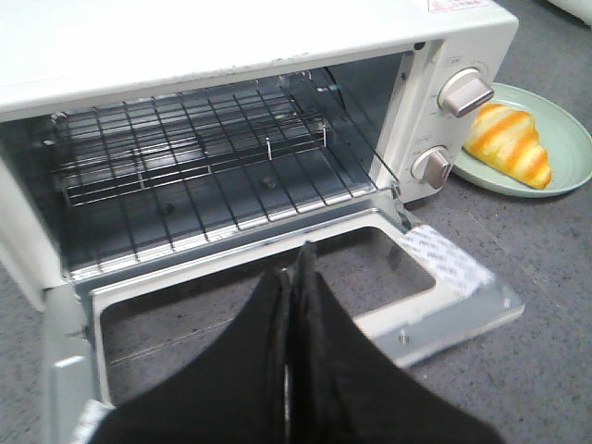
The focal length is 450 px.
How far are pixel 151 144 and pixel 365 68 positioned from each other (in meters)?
0.209

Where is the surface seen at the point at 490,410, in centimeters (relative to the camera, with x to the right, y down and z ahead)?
(14.0, 15.1, 33.1)

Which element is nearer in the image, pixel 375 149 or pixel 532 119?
pixel 375 149

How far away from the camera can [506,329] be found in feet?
1.231

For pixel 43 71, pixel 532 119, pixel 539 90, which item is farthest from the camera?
pixel 539 90

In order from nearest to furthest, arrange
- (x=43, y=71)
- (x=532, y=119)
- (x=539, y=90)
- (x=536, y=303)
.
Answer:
(x=43, y=71)
(x=536, y=303)
(x=532, y=119)
(x=539, y=90)

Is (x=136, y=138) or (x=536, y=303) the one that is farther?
(x=136, y=138)

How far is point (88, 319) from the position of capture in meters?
0.312

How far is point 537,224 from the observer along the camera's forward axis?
0.459 metres

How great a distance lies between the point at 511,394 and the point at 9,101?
14.57 inches

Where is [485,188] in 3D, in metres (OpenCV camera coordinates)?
(0.196, -0.014, 0.475)

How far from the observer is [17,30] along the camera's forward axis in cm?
24.1

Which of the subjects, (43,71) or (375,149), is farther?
(375,149)

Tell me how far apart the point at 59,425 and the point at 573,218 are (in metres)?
0.481

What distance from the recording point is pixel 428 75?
311 mm

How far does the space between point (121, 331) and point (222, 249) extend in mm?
98

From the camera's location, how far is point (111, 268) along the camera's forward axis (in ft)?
1.107

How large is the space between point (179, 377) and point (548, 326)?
1.292ft

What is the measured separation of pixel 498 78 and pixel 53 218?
23.15 inches

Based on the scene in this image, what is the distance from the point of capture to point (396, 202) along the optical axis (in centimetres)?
40.9

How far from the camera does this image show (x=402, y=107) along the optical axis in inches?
13.27

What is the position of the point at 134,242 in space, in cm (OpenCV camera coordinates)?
(-12.6, 3.2, 35.4)

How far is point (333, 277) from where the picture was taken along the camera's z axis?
0.396 metres
